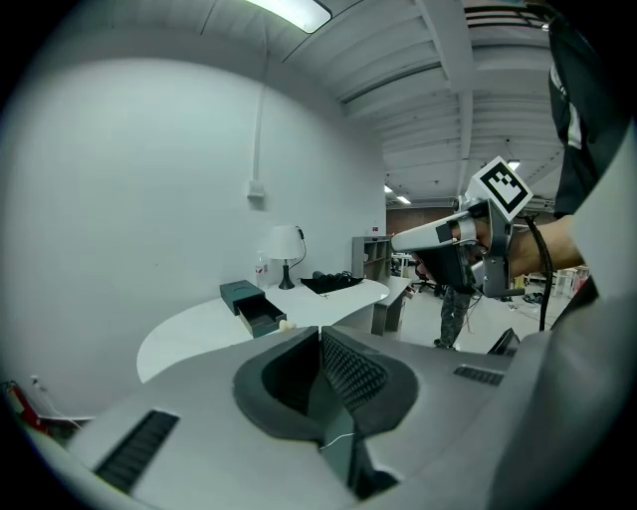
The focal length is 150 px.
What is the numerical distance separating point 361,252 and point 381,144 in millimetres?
1857

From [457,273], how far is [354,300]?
1.900 ft

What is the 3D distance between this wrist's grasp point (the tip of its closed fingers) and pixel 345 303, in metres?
0.609

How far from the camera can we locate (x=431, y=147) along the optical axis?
1.882 m

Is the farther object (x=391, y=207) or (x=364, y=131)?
(x=391, y=207)

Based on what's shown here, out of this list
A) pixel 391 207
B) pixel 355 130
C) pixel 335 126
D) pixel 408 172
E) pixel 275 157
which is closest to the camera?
pixel 275 157

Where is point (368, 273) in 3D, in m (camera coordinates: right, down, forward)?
(0.594, 0.208, 1.697)

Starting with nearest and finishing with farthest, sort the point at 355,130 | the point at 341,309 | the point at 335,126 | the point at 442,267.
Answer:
the point at 442,267 < the point at 341,309 < the point at 335,126 < the point at 355,130

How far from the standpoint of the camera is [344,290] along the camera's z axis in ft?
2.759

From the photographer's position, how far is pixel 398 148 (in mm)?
2147

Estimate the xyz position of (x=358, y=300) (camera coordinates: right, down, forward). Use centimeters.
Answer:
(20.0, 21.9, 70.4)

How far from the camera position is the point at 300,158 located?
0.972 m

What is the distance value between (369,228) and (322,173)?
920 mm

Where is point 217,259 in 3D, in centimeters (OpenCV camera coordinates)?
(-52.2, 1.9, 69.3)

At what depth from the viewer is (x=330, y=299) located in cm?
72.7

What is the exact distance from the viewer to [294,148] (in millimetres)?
925

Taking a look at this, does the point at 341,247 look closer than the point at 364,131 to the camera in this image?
Yes

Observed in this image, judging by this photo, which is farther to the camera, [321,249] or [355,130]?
[355,130]

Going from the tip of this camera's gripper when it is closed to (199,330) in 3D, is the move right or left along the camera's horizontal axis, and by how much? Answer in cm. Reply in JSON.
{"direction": "left", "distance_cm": 44.5}

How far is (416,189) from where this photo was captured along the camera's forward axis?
3.947m

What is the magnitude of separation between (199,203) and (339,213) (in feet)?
3.539

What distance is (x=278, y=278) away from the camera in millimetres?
958

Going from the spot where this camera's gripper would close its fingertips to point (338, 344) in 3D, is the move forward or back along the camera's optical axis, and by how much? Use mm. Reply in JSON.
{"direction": "back", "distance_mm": 19}

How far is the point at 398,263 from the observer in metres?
4.038

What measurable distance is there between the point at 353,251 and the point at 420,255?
1357 millimetres

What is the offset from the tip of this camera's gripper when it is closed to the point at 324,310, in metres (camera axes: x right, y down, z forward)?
(0.022, 0.183, 0.515)

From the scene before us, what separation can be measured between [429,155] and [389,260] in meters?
2.239
